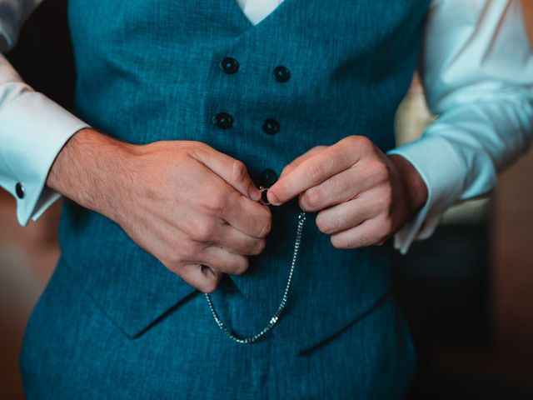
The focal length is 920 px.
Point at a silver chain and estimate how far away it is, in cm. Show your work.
Pixel: (284, 297)
Edge pixels: (237, 342), (304, 212)
Apparent size = √((304 − 237)² + (342 − 212)²) = 146 px
Physical size ≈ 11.7 cm
Distance from the camera = focal length × physical size / apparent size = 920 × 11.7 / 146 = 73.7 cm
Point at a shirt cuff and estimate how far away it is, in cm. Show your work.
Pixel: (436, 183)
Edge pixels: (405, 253), (440, 137)
Apparent size = √((440 − 405)² + (253 − 137)²) = 121 px
Physical size ≈ 10.9 cm
Distance from the camera = focal length × physical size / apparent size = 920 × 10.9 / 121 = 82.9 cm
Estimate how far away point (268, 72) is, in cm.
72.7
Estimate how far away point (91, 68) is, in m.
0.770
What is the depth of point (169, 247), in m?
0.683
